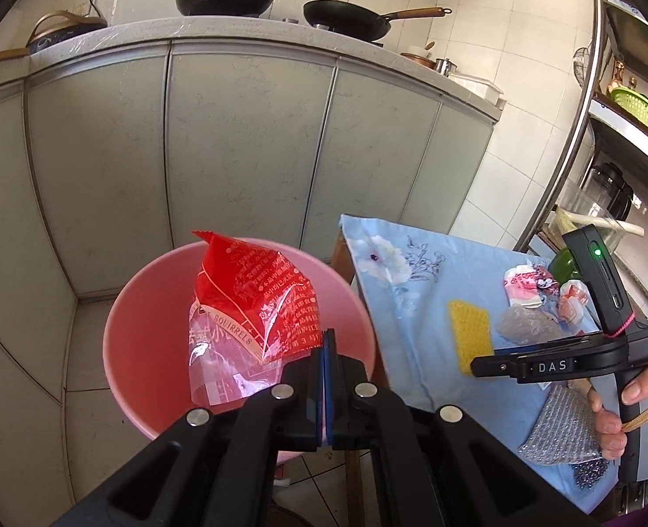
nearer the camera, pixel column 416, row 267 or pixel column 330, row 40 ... pixel column 416, row 267
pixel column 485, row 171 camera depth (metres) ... 0.982
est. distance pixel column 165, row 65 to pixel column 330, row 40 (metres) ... 0.373
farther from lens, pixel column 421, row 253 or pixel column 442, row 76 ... pixel column 442, row 76
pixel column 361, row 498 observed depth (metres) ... 0.421
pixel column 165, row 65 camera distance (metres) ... 0.377
